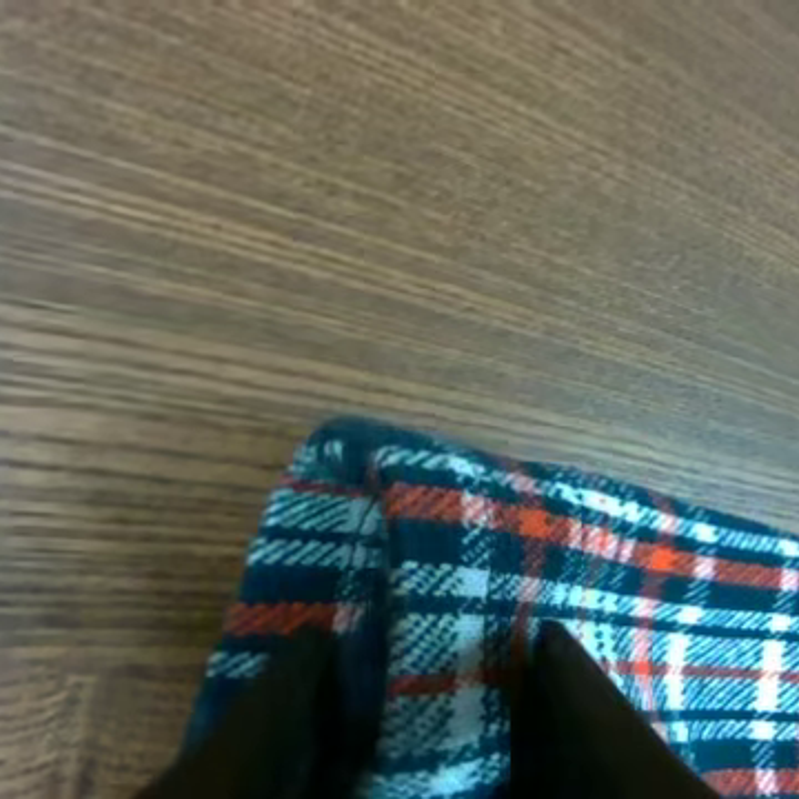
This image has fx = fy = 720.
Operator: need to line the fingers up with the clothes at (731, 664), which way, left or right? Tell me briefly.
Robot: From the hand's current position, the clothes at (731, 664) is to the right.
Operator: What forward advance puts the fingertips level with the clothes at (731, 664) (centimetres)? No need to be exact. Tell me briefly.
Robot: The approach depth from the fingertips to the clothes at (731, 664) is about 4 centimetres.
